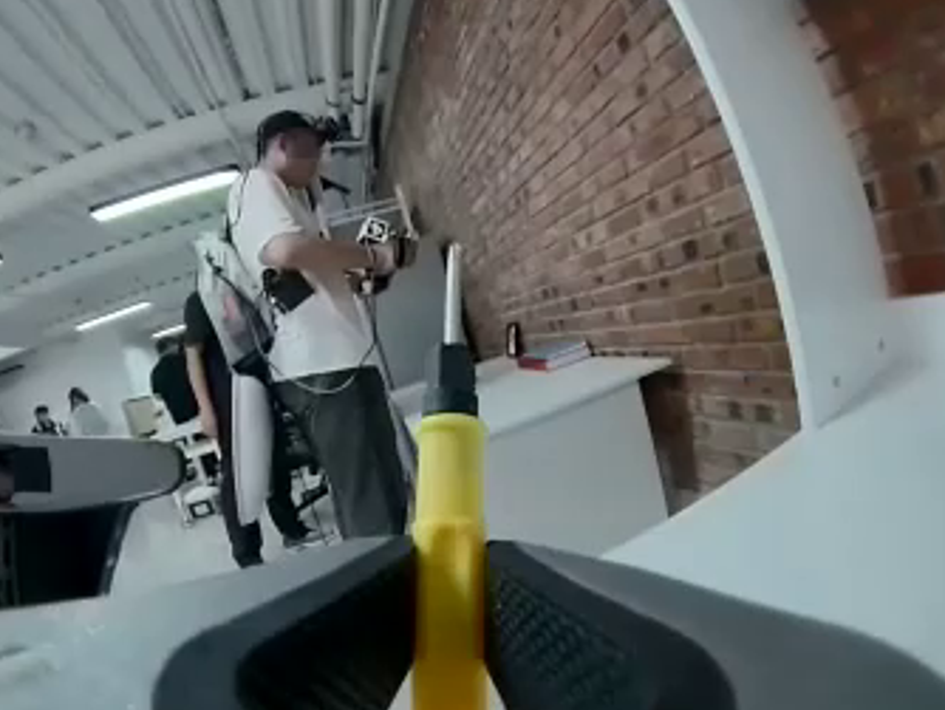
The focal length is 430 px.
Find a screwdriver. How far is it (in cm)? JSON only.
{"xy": [448, 584], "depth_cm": 9.9}
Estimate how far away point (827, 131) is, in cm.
39.0
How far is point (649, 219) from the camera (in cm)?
90.8
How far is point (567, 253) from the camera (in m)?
1.296
